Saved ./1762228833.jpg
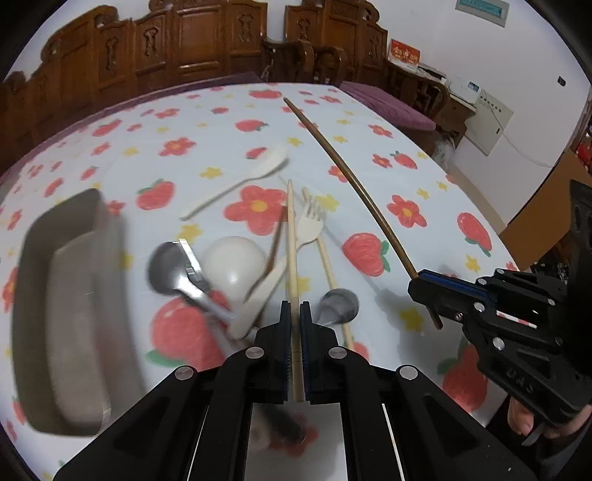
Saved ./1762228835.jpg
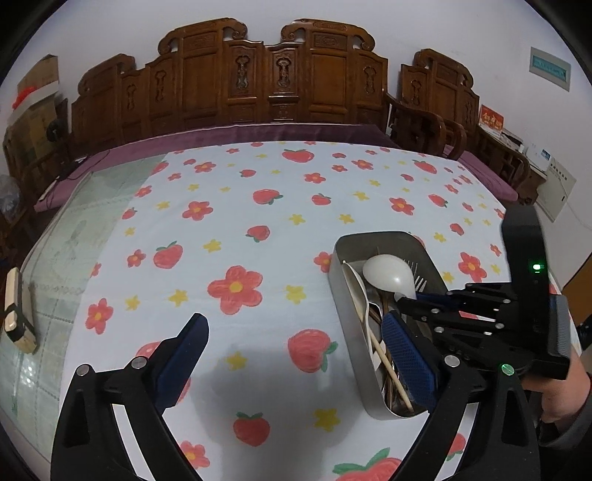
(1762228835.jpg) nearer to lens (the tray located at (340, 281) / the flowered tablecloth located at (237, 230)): the tray
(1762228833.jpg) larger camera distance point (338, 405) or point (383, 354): point (383, 354)
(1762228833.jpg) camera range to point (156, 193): 22.2 centimeters
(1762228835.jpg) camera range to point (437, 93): 98.4 centimeters
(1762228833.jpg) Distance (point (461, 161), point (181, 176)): 184.0 centimeters
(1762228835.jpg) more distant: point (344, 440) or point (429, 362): point (344, 440)
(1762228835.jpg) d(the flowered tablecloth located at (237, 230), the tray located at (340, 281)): 18.4 centimeters
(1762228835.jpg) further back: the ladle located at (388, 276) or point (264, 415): the ladle located at (388, 276)
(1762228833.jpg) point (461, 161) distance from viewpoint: 128.4 centimeters
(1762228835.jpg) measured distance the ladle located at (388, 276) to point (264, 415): 18.8 centimeters
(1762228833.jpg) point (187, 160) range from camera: 26.1 centimeters
